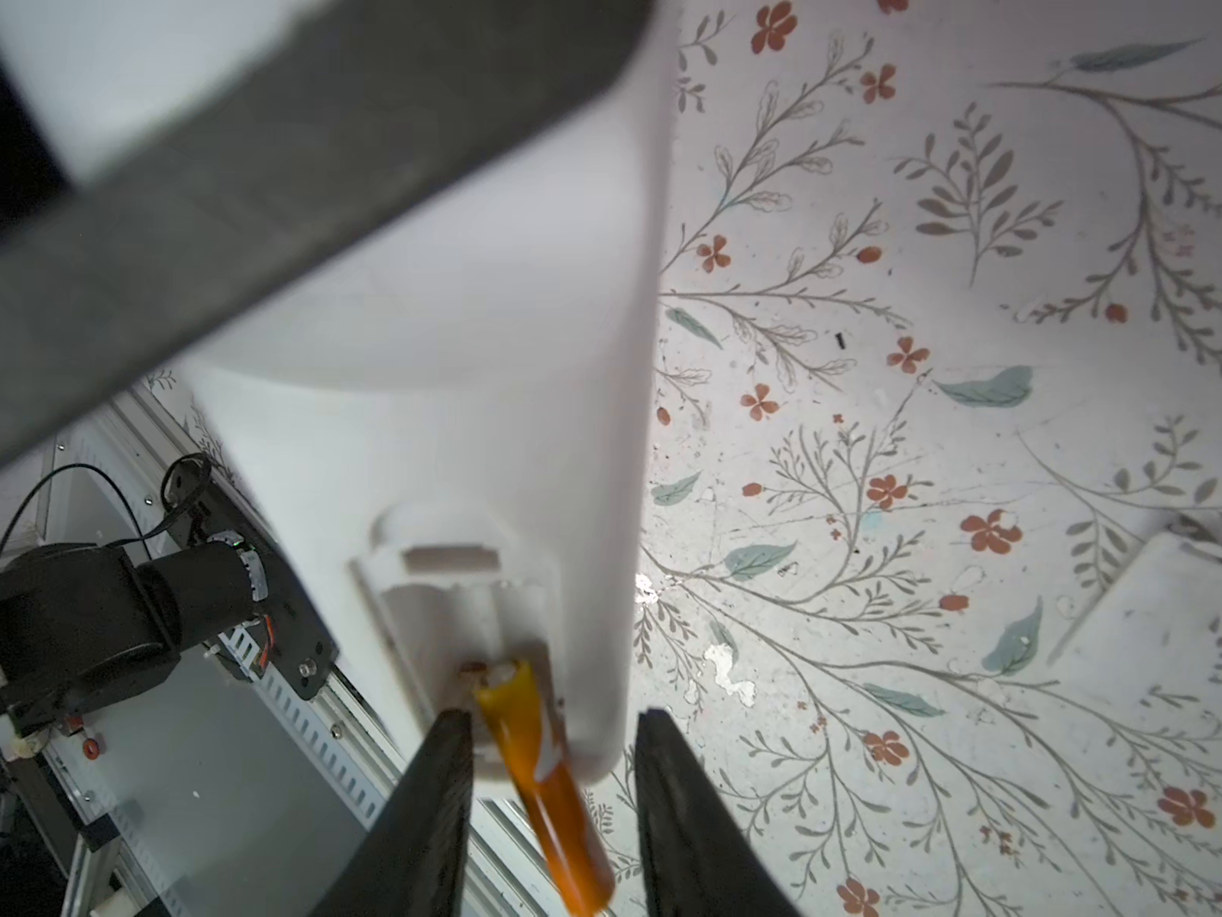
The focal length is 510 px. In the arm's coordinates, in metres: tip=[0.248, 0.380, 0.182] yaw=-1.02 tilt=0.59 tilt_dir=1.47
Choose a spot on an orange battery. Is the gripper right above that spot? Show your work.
Orange battery: pixel (537, 759)
Going straight down, the gripper lands at: (550, 737)
Error right in the picture ≈ -0.001 m
Error up in the picture ≈ -0.001 m
Picture right, in the arm's axes = (cos(yaw), sin(yaw)) = (cos(-1.02), sin(-1.02)) = (0.523, -0.852)
Picture up, in the arm's axes = (-sin(yaw), cos(yaw)) = (0.852, 0.523)
Move = error right · picture right + error up · picture up = -0.001 · (0.523, -0.852) + (-0.001) · (0.852, 0.523) = (-0.001, 0.000) m
Goal = tip + move = (0.248, 0.380) + (-0.001, 0.000) = (0.247, 0.380) m
Distance to move = √((-0.001)² + 0.000²) = 0.001 m
Lined up (within 0.02 m)? 0.001 < 0.02, so yes
